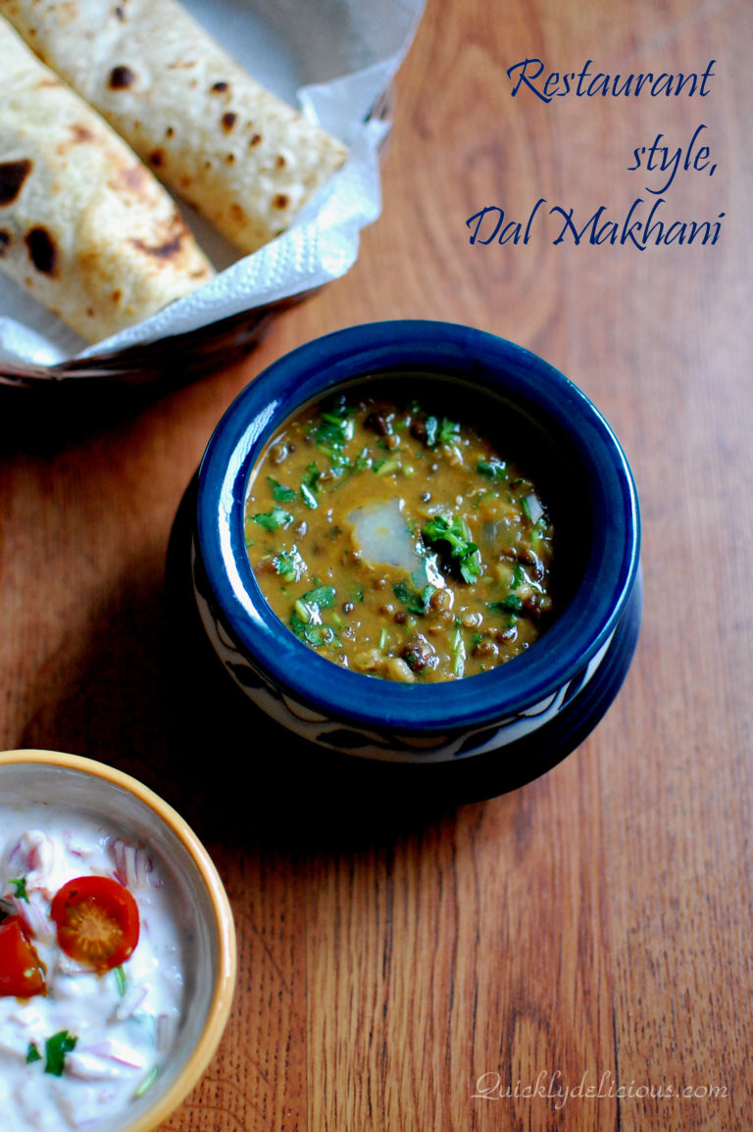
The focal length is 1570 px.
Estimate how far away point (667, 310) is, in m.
0.51
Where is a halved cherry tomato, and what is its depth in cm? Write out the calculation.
Pixel: (96, 921)
Endpoints: (75, 878), (118, 965)
Size in pixels = sqrt((118 - 75)^2 + (965 - 878)^2) = 97 px
True size ≈ 2.4 cm
Distance = focal length * true size / size in pixels = 1570 * 2.4 / 97 = 38.8 cm
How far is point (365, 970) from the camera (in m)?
0.43
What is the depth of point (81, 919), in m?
0.39
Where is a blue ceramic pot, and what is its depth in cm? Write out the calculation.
Pixel: (572, 505)
Endpoints: (205, 458), (633, 644)
Size in pixels = sqrt((633 - 205)^2 + (644 - 458)^2) = 467 px
True size ≈ 12.0 cm
Distance = focal length * true size / size in pixels = 1570 * 12.0 / 467 = 40.3 cm
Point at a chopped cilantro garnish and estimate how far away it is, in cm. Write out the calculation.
Pixel: (455, 543)
Endpoints: (433, 516), (477, 575)
Size in pixels = sqrt((477 - 433)^2 + (575 - 516)^2) = 74 px
True size ≈ 2.0 cm
Distance = focal length * true size / size in pixels = 1570 * 2.0 / 74 = 42.4 cm
